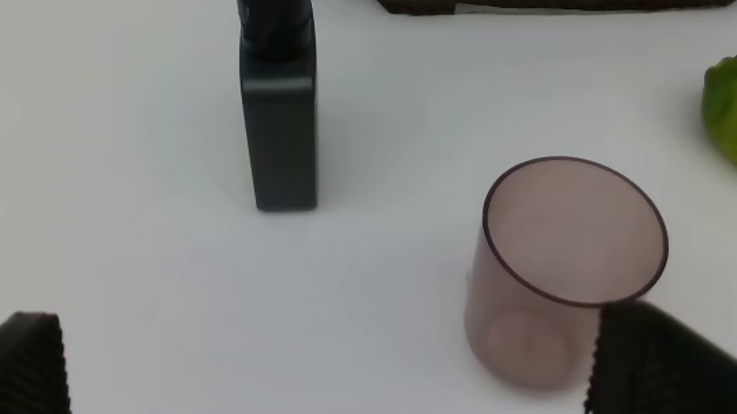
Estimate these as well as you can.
If you're looking at the dark pump bottle seen at (276, 49) in the image and want to look at the mauve cup next, which way do you shift your gaze, right or left? Return JSON.
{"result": "right"}

Always grabbing the rightmost remaining item in view, which of the dark pump bottle seen at (276, 49) or the mauve cup gets picked second? Return JSON.
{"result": "the dark pump bottle"}

Turn the image upside down: which of the dark pump bottle seen at (276, 49) or the mauve cup would now appear higher? Return JSON.
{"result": "the mauve cup"}

